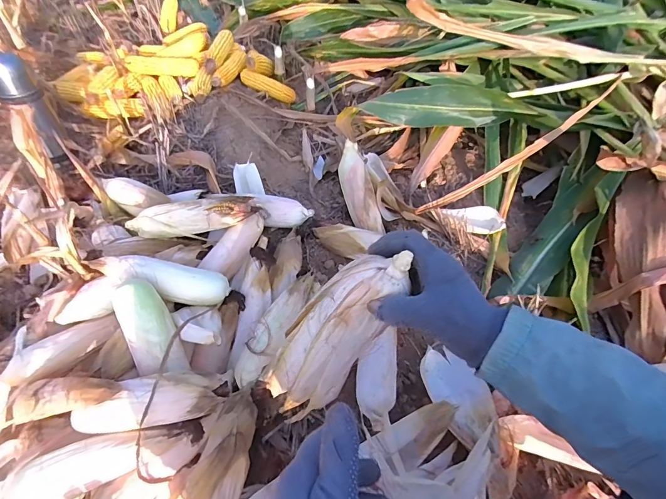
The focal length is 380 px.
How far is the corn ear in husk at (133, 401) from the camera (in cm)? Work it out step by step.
Endpoints: (70, 424), (224, 398)
Actual span ≈ 21.2 cm
Span in pixels = √((224 - 70)² + (424 - 398)²) = 156 px
Depth = focal length × actual span / span in pixels = 380 × 21.2 / 156 = 51.6 cm
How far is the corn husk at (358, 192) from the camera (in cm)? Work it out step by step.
Endpoints: (346, 138), (374, 231)
Actual span ≈ 23.5 cm
Span in pixels = √((374 - 346)² + (231 - 138)²) = 97 px
Depth = focal length × actual span / span in pixels = 380 × 23.5 / 97 = 92.1 cm
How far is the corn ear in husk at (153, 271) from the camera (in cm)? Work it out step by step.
Endpoints: (88, 262), (228, 294)
Actual span ≈ 25.1 cm
Span in pixels = √((228 - 88)² + (294 - 262)²) = 144 px
Depth = focal length × actual span / span in pixels = 380 × 25.1 / 144 = 66.2 cm
